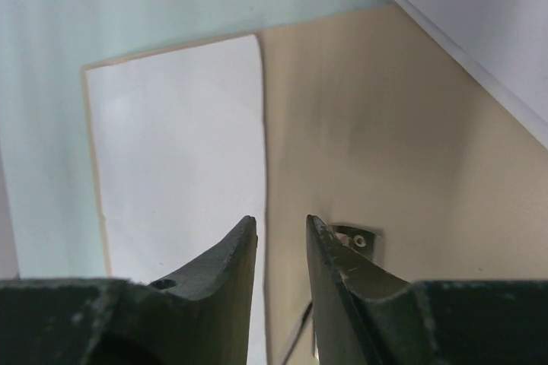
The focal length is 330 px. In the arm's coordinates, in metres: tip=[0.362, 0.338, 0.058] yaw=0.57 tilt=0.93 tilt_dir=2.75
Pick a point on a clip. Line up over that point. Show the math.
Clip: at (353, 236)
Going straight down, the gripper lands at: (317, 203)
Gap right in the image ≈ 0.021 m
Gap up in the image ≈ -0.016 m
Image right, in the arm's axes = (cos(yaw), sin(yaw)) = (cos(0.57), sin(0.57)) = (0.842, 0.540)
Image up, in the arm's axes = (-sin(yaw), cos(yaw)) = (-0.540, 0.842)
Move = gap right × image right + gap up × image up = 0.021 × (0.842, 0.540) + (-0.016) × (-0.540, 0.842) = (0.026, -0.002) m
Goal = tip + move = (0.362, 0.338) + (0.026, -0.002) = (0.388, 0.336) m
Distance to move = √(0.026² + (-0.002)²) = 0.026 m
Lined up before the move (within 0.02 m)? 0.026 ≥ 0.02, so no
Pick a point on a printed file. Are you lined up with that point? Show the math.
Printed file: at (536, 60)
Going straight down, the gripper lands at: (317, 203)
Gap right in the image ≈ 0.089 m
Gap up in the image ≈ 0.065 m
Image right, in the arm's axes = (cos(yaw), sin(yaw)) = (cos(0.57), sin(0.57)) = (0.842, 0.540)
Image up, in the arm's axes = (-sin(yaw), cos(yaw)) = (-0.540, 0.842)
Move = gap right × image right + gap up × image up = 0.089 × (0.842, 0.540) + 0.065 × (-0.540, 0.842) = (0.040, 0.103) m
Goal = tip + move = (0.362, 0.338) + (0.040, 0.103) = (0.402, 0.441) m
Distance to move = √(0.040² + 0.103²) = 0.110 m
Lined up (within 0.02 m)? 0.110 ≥ 0.02, so no
